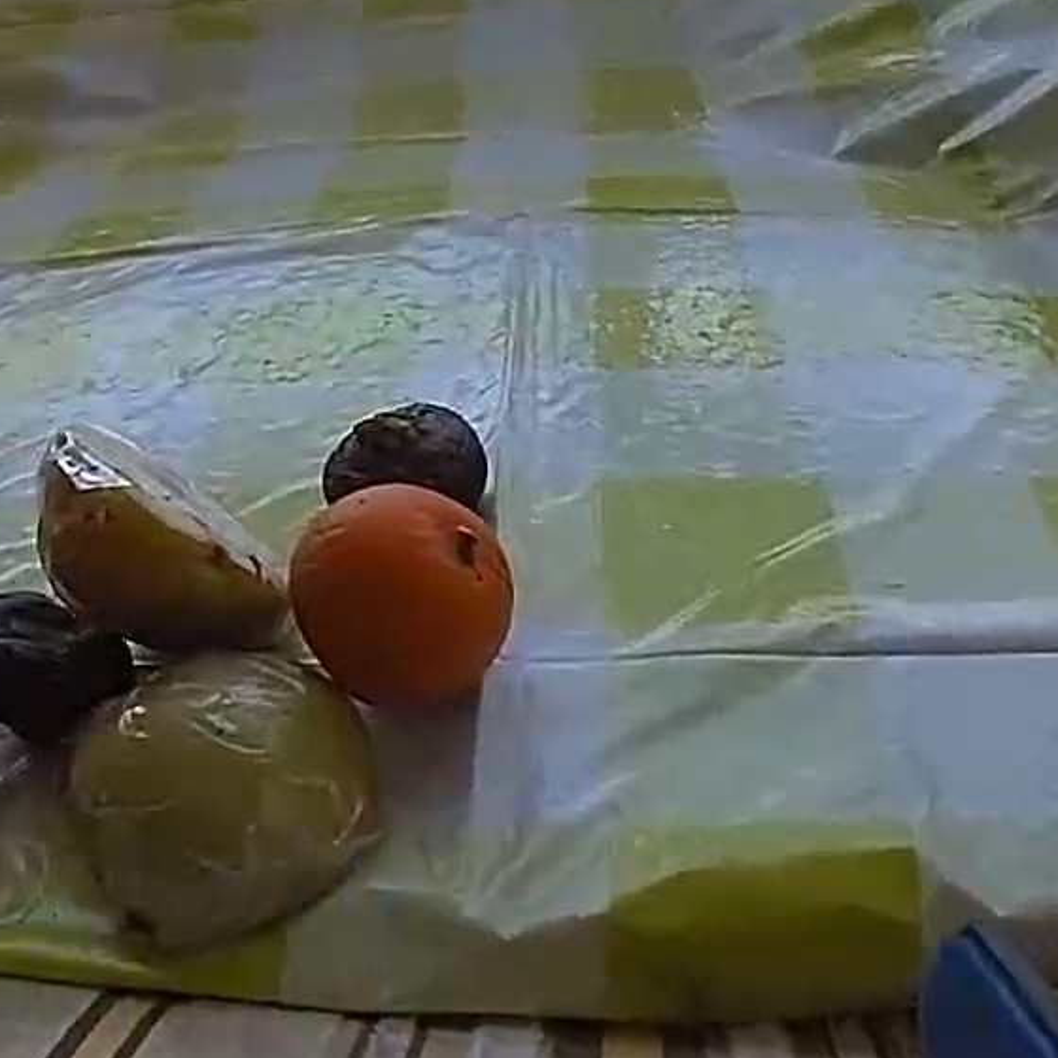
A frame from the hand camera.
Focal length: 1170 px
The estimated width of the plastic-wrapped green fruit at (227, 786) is 5.6 cm.
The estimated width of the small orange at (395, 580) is 4.2 cm.
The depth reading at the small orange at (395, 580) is 21.5 cm.
